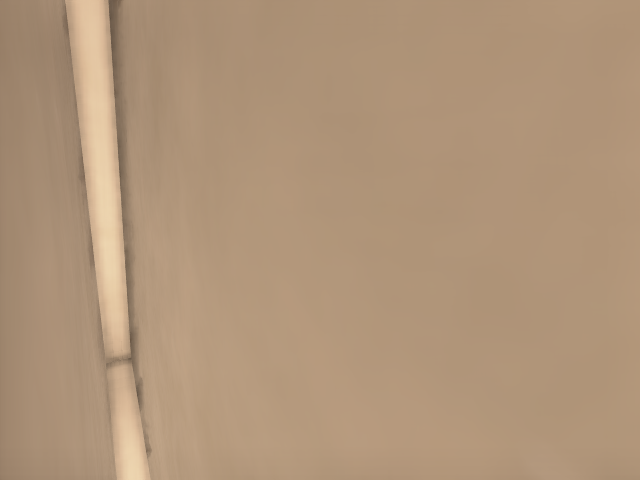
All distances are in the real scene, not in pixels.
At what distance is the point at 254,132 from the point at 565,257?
0.213m

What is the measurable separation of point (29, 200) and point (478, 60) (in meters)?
0.156

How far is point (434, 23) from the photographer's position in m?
0.120

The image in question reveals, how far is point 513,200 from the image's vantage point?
103 millimetres

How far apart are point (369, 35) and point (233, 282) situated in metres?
0.239

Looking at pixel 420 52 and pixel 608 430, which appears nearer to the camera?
pixel 608 430

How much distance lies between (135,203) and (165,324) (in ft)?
1.506

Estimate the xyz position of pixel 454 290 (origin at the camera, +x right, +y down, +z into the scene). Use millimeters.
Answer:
(45, 17, 123)

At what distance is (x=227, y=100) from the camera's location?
0.982 ft

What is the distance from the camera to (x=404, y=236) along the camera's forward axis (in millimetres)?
141

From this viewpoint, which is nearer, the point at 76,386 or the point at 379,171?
the point at 379,171

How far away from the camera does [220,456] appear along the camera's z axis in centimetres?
43.1

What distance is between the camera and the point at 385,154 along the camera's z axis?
146 millimetres

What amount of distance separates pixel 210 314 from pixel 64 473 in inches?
10.57

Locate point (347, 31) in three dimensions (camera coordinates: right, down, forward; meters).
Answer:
(0.012, -0.091, 0.159)

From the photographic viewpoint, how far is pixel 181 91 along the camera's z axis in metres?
0.435

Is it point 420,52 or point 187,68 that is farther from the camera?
point 187,68

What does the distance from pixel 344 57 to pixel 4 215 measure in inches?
5.40

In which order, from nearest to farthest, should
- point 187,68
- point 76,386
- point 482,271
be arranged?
1. point 482,271
2. point 76,386
3. point 187,68

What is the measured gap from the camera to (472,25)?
0.109 m

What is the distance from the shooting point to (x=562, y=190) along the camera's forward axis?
9.2cm

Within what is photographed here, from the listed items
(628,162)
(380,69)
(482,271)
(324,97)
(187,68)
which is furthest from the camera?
(187,68)

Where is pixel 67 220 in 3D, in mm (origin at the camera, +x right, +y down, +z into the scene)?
(-204, -16, 295)
